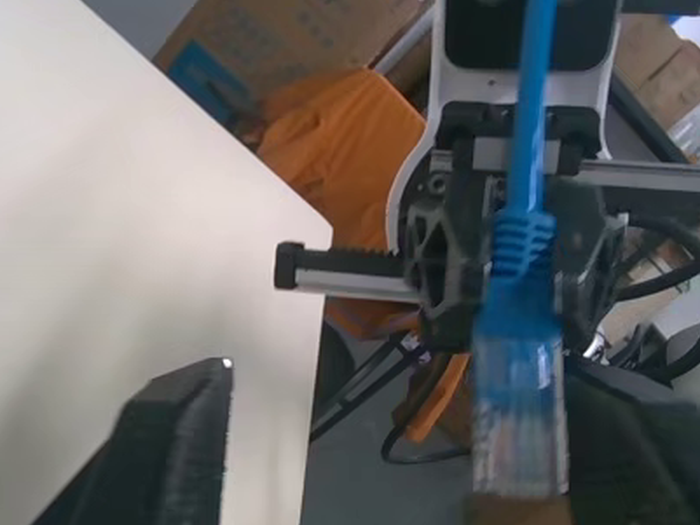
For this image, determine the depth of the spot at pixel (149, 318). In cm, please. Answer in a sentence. The camera sees the spot at pixel (149, 318) at a depth of 35.7cm.
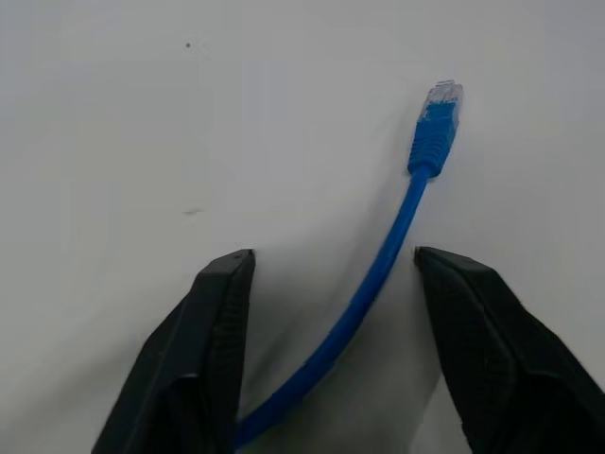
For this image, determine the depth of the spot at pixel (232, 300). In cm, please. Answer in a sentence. The camera sees the spot at pixel (232, 300) at a depth of 7.5cm.
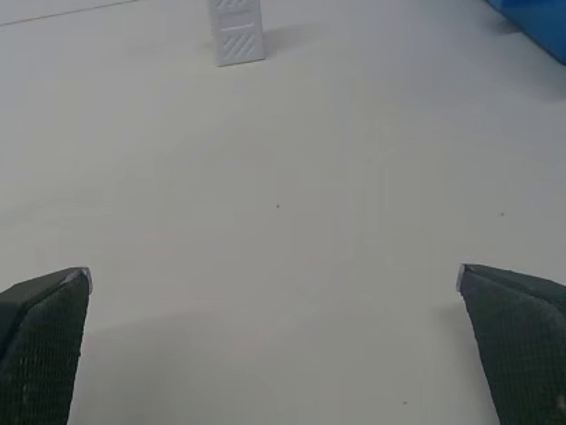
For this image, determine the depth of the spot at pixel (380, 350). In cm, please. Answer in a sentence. The camera sees the spot at pixel (380, 350) at a depth of 11.2cm.
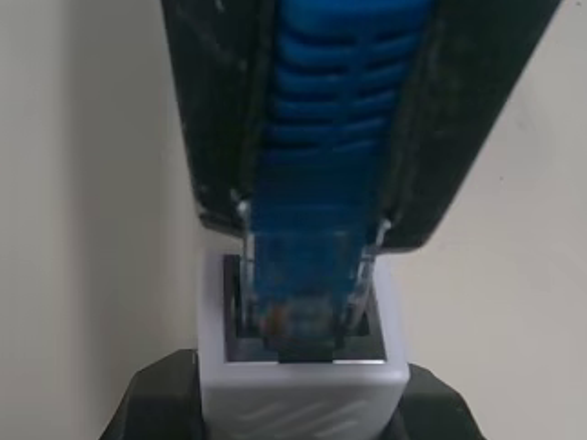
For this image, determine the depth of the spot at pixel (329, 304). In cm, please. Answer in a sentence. The camera sees the spot at pixel (329, 304) at a depth of 6.5cm.
